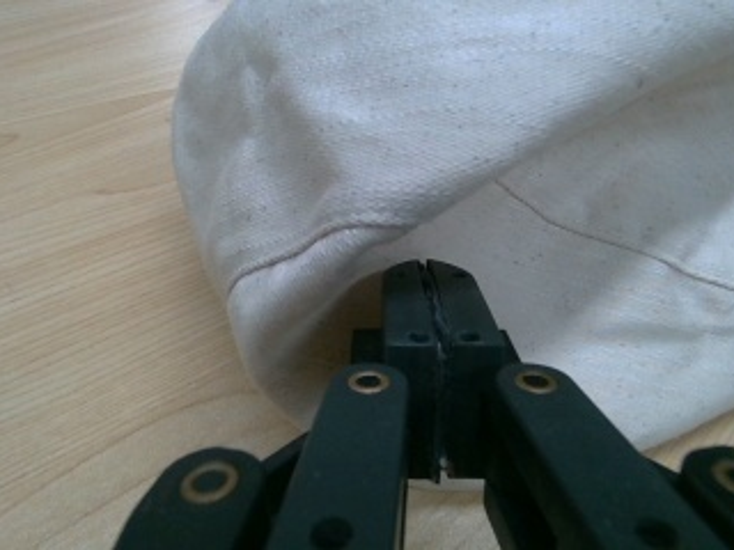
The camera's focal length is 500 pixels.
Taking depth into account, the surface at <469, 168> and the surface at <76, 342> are 5.1 inches apart.
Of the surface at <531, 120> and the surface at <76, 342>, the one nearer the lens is the surface at <531, 120>.
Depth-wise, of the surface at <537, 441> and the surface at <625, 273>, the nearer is the surface at <537, 441>.
